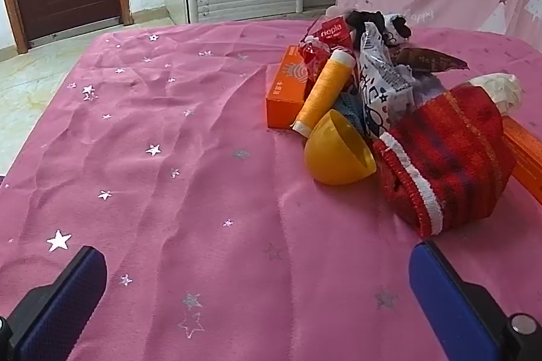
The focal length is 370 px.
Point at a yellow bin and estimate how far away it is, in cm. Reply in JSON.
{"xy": [340, 156], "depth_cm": 18.9}
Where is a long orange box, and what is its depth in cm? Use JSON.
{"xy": [541, 172], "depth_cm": 18.4}
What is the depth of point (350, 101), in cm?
22.5
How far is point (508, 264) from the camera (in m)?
0.153
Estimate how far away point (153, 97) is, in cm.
28.2
